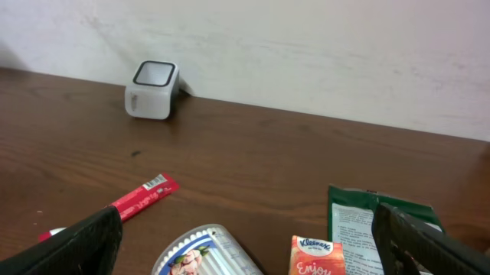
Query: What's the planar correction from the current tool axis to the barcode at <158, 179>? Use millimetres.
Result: Left by 116 mm, down by 124 mm
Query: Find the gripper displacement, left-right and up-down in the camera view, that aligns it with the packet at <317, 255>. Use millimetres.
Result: Right by 72 mm, down by 133 mm
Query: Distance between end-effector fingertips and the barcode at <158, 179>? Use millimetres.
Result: 271 mm
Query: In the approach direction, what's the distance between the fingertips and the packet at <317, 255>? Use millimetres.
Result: 98 mm
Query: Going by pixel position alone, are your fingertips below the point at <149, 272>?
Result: No
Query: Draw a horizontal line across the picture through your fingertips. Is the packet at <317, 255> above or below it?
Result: Below
